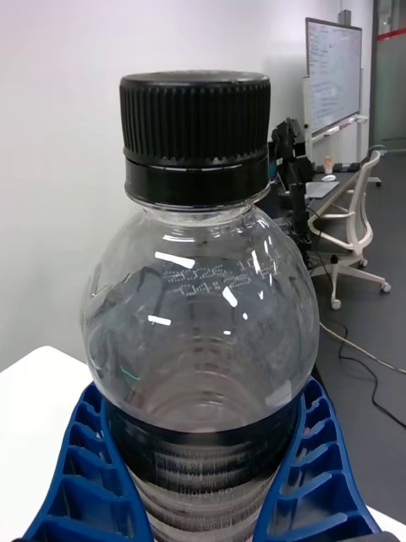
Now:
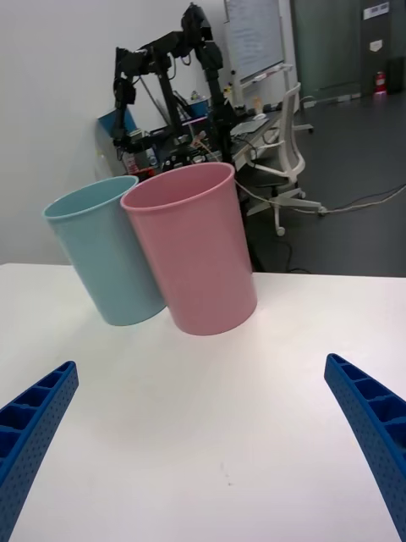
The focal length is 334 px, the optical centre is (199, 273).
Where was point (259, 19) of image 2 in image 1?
[339, 72]
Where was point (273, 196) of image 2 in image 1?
[332, 262]
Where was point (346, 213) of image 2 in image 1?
out of view
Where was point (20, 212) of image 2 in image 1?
[73, 262]
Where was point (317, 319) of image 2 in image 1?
out of view
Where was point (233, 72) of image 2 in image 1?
[306, 126]
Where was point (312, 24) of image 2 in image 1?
[393, 74]
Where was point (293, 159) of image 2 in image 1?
[361, 228]
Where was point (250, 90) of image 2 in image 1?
[321, 141]
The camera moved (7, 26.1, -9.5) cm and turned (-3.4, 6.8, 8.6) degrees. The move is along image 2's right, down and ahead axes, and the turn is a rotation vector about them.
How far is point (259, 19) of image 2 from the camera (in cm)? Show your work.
In image 1: (339, 72)
Lens distortion: too large to triangulate
Estimated depth ≈ 352.1 cm
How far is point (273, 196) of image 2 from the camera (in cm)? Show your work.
In image 1: (332, 262)
Lens distortion: small
With the camera's turn undone = (332, 262) rotated by (3.4, -6.8, -8.6) degrees = (284, 227)
Disparity in y = 227 - 196 = 31 px
Pixels from centre = 227 - 273 = -46 px
Depth = (focal length * move down - pixels from centre * move ahead) / disparity = (334 * 26.1 - (-46) * (-9.5)) / 31 = (8717.4 - 437) / 31 = 8280.4 / 31 = 267.1 cm
